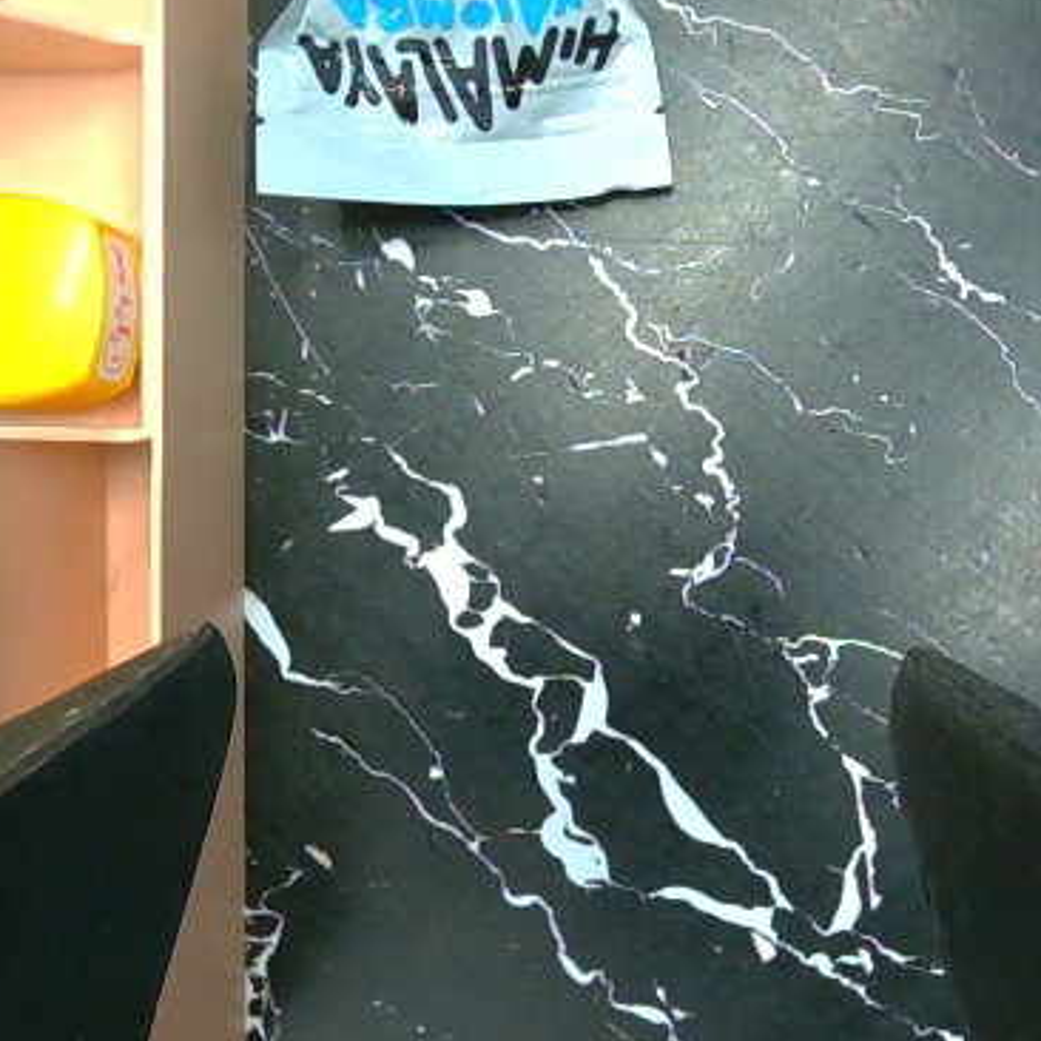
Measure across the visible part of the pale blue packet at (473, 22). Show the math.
Real size: about 8.0 cm
Endpoints: (274, 22), (641, 22)
Size in pixels = 641 - 274 = 367 px
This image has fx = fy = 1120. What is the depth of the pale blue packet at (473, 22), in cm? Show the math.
Distance from the camera = focal length * real size / size in pixels = 1120 * 8.0 / 367 = 24.4 cm
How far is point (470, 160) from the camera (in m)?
0.247
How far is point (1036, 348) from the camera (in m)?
0.243
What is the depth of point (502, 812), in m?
0.267
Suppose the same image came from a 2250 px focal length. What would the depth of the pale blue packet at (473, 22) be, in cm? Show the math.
Distance from the camera = focal length * real size / size in pixels = 2250 * 8.0 / 367 = 49.0 cm
